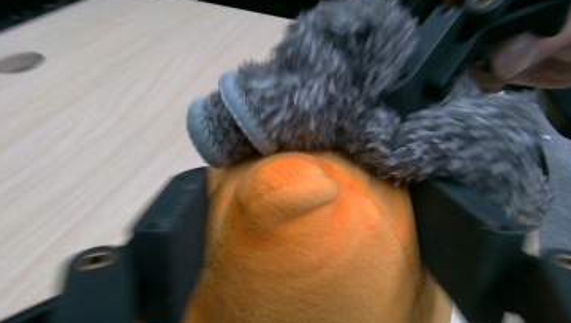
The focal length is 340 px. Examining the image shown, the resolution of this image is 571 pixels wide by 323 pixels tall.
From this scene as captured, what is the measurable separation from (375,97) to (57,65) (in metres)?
0.406

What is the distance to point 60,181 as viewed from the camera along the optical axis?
10.02 inches

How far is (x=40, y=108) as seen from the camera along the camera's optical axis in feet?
1.044

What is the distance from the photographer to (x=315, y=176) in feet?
0.242

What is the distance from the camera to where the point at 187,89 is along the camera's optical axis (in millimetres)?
350

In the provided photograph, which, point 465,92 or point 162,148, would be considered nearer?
point 465,92

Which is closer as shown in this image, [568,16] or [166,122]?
[568,16]

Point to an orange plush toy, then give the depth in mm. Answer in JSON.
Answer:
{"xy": [301, 255], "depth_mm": 74}

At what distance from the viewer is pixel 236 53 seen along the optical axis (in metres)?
0.409

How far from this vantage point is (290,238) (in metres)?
0.074

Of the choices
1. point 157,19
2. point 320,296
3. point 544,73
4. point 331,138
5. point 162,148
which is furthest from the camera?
point 157,19

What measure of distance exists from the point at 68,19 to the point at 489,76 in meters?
0.530

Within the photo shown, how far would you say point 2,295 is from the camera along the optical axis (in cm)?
19.1

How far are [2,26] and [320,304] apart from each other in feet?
7.766

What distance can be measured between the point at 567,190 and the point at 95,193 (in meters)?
1.477

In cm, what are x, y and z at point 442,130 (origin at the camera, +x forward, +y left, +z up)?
(9.4, -4.2, 0.8)

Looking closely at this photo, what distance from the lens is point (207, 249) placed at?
0.081m

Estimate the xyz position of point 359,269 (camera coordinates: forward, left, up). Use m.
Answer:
(0.074, -0.016, -0.024)
